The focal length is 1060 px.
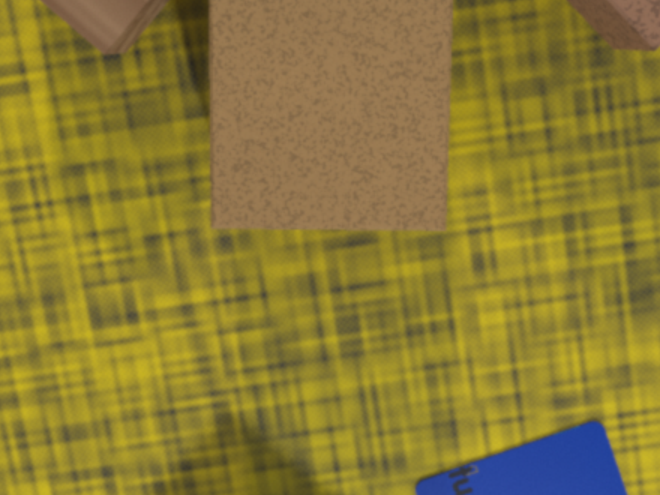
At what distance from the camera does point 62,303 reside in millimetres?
282

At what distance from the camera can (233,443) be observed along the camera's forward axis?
0.290 metres

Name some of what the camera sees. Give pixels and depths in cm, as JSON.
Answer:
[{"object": "box", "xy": [330, 41], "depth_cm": 22.2}]

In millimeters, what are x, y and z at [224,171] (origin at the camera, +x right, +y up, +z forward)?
(-23, 16, 227)

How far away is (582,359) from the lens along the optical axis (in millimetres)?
287

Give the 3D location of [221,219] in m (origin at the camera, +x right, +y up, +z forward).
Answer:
(-0.024, 0.006, 0.229)

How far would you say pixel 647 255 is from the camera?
281 millimetres

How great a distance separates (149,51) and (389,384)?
0.108m

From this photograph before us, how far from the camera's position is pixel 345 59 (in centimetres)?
22.3

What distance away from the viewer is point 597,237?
280 mm

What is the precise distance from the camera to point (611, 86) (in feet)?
0.893

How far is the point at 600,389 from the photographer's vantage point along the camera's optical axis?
28.8 centimetres
